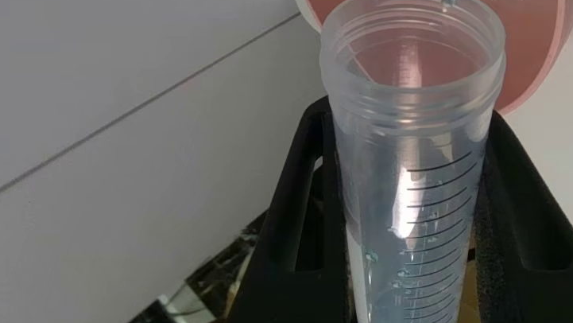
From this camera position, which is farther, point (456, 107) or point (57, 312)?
point (57, 312)

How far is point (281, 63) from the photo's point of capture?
19.80 inches

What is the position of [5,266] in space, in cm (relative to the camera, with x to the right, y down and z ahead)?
(-20.7, 7.7, 41.9)

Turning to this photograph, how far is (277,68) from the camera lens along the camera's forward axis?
0.51 meters

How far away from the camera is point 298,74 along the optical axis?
1.793 feet

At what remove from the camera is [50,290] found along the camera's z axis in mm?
494

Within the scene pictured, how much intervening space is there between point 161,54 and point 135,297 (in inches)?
14.97

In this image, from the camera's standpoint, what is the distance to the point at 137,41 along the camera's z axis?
0.35 meters

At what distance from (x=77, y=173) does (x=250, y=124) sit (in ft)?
0.64

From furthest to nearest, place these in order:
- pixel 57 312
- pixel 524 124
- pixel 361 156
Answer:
1. pixel 57 312
2. pixel 524 124
3. pixel 361 156

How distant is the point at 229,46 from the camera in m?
0.42

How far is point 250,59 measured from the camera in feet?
1.50

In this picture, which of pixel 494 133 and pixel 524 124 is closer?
pixel 494 133

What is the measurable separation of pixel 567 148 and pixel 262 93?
0.30 meters

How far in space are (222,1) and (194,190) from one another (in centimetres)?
24.3

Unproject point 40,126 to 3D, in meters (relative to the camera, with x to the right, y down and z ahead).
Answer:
(-0.151, -0.022, 0.342)

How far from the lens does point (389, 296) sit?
0.407ft
